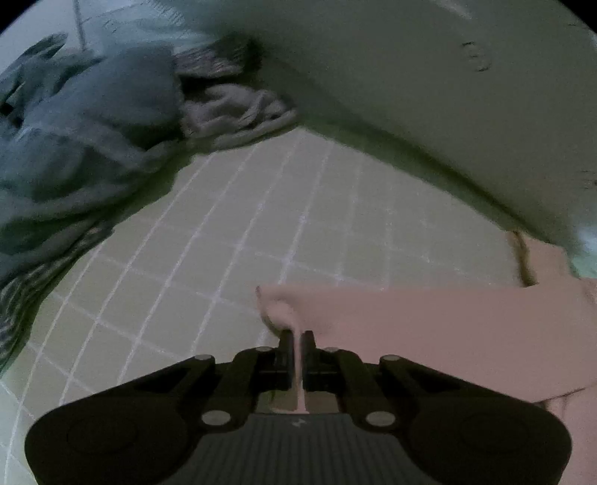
Tell me the distance between the camera and pixel (231,346). Tell me briefly.

15.8 centimetres, roughly.

What's the z-distance of pixel (406,61) from the camera? Tell me briefly.

20.0 centimetres from the camera.

How far from pixel (198,174) is the bed near (231,242)? Tell me briefly.

Around 9.1 centimetres, point to point.

